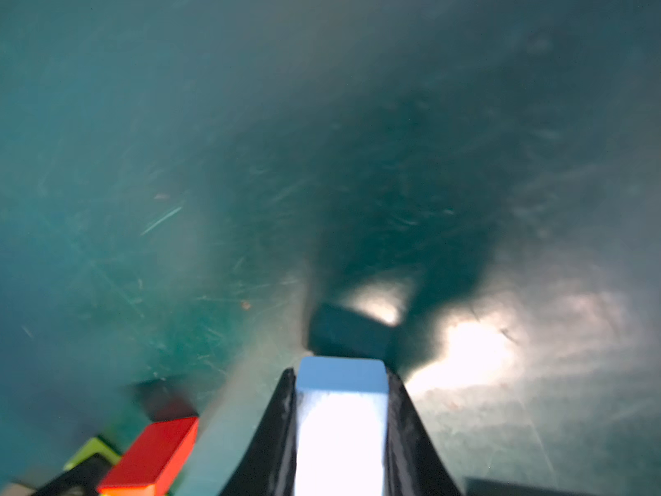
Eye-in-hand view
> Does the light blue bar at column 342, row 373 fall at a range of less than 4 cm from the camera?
No.
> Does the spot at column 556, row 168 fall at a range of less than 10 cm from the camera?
Yes.
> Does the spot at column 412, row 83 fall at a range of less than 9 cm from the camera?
Yes.
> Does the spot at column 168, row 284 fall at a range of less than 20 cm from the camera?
Yes.
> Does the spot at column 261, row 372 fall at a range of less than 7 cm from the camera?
No.
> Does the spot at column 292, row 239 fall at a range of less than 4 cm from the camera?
No.
